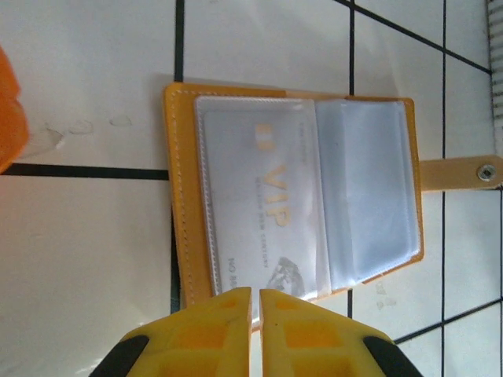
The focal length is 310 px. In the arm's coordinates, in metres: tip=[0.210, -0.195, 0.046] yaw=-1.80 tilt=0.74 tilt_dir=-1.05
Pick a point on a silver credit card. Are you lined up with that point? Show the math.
Silver credit card: at (259, 156)
Where the gripper would land if it went straight down: (207, 279)
Offset right in the image ≈ 0.022 m
Offset up in the image ≈ 0.049 m
Image right, in the arm's axes = (cos(yaw), sin(yaw)) = (cos(-1.80), sin(-1.80)) = (-0.227, -0.974)
Image up, in the arm's axes = (-sin(yaw), cos(yaw)) = (0.974, -0.227)
Move = offset right × image right + offset up × image up = 0.022 × (-0.227, -0.974) + 0.049 × (0.974, -0.227) = (0.043, -0.033) m
Target = tip + move = (0.210, -0.195) + (0.043, -0.033) = (0.253, -0.228) m
Distance to move = √(0.043² + (-0.033)²) = 0.054 m
Lined up (within 0.02 m)? 0.054 ≥ 0.02, so no
